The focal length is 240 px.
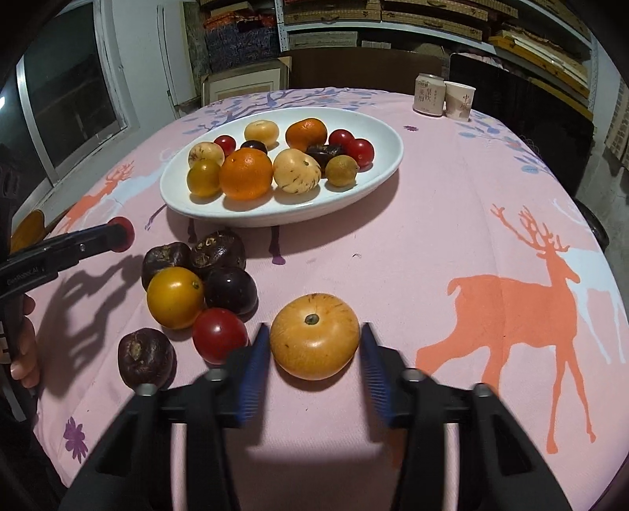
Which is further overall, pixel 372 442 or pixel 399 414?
pixel 372 442

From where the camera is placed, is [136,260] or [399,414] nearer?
[399,414]

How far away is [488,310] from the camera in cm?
12.9

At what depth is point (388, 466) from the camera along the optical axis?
8.3cm

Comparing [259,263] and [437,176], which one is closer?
[259,263]

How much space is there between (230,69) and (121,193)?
148.2cm

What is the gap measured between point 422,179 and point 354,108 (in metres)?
0.29

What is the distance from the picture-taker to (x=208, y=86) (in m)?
1.17

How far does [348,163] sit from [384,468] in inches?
8.38

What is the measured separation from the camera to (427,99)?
1.193ft

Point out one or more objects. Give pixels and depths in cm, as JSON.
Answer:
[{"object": "paper cup", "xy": [460, 100], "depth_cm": 34.2}, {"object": "orange-yellow fruit", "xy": [315, 334], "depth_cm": 10.3}, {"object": "yellow tomato", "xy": [175, 297], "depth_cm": 11.7}, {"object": "red tomato", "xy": [218, 340], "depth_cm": 10.8}, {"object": "can", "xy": [429, 96], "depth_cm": 35.7}]

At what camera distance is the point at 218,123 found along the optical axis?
1.340 ft

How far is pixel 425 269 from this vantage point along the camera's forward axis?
0.15 metres

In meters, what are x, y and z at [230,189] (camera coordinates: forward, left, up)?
(0.182, 0.070, 0.064)

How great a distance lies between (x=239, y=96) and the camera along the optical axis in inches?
22.94

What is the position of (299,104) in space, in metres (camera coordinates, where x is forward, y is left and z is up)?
(0.443, 0.037, 0.359)

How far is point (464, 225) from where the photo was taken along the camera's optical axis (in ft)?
0.59

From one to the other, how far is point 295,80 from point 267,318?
4.794 ft
